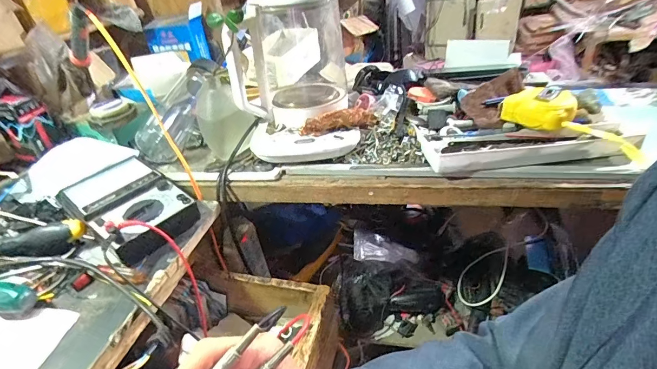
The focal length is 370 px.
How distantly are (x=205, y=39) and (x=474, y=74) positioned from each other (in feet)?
2.29

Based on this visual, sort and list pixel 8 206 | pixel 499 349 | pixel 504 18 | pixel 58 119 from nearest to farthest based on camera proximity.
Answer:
1. pixel 499 349
2. pixel 8 206
3. pixel 58 119
4. pixel 504 18

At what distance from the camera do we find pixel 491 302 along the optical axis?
69.5cm

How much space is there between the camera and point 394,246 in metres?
0.81

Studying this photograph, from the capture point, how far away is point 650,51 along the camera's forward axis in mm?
1835

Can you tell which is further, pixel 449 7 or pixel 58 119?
pixel 449 7

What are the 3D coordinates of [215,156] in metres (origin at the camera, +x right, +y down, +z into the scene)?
(-0.186, -0.047, 0.609)

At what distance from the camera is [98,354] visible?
1.150 feet

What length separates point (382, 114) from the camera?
0.58 meters

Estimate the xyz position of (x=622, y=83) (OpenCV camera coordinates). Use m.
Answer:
(1.598, -0.549, 2.009)

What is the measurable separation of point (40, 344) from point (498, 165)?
1.784ft

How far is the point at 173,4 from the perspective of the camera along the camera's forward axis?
38.25 inches

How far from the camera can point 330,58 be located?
665 millimetres

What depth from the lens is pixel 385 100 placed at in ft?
1.91

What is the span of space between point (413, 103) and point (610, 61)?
2.02 metres

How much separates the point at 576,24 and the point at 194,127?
244.1cm

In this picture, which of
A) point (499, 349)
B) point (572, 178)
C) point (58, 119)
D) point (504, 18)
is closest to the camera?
point (499, 349)

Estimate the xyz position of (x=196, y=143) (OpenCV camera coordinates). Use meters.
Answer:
(-0.236, -0.073, 0.661)

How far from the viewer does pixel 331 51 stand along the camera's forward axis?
0.64 meters

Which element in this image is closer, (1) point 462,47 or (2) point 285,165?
(2) point 285,165

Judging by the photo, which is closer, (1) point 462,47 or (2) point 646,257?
(2) point 646,257

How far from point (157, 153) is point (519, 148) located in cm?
53.9

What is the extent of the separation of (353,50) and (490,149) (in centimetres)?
166.1
